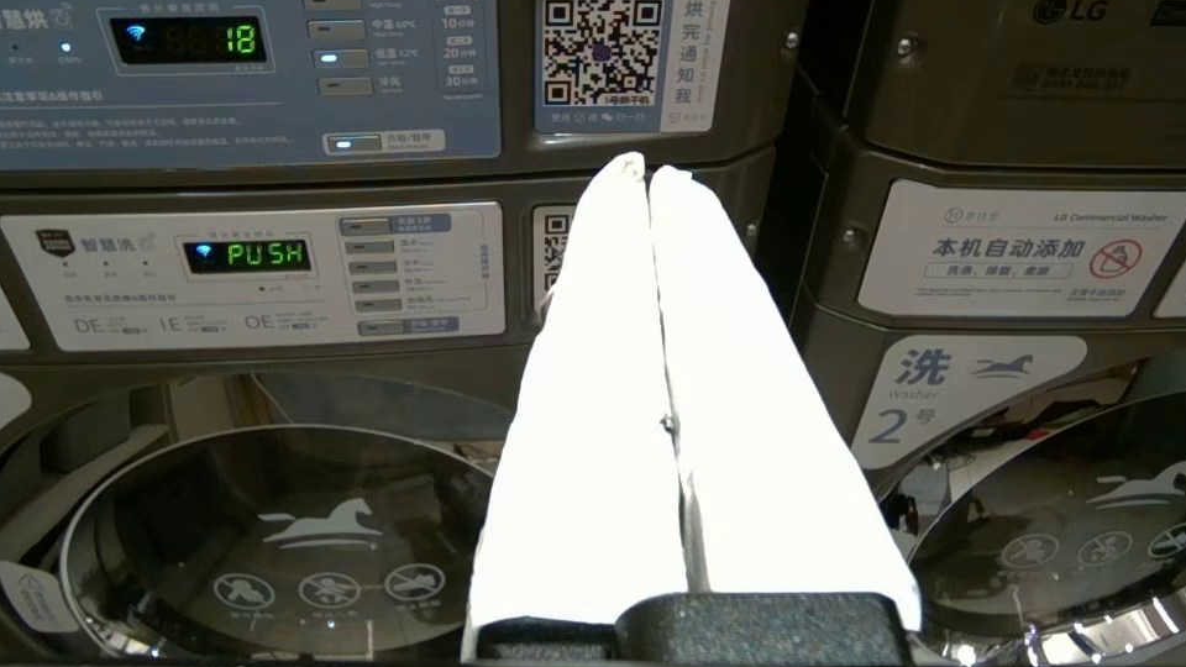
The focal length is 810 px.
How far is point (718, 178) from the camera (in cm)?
48.5
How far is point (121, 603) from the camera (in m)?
0.697
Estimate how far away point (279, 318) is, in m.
0.494
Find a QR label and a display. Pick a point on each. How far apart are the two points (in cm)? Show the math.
QR label: at (602, 27), depth ≈ 41.1 cm
Display: at (157, 40), depth ≈ 38.2 cm
Offset across the image ≈ 21.2 cm
Depth offset = 41.1 - 38.2 = 2.9 cm
Distance = √(offset across the image² + depth offset²) = √(21.2² + 2.9²) = 21.4 cm
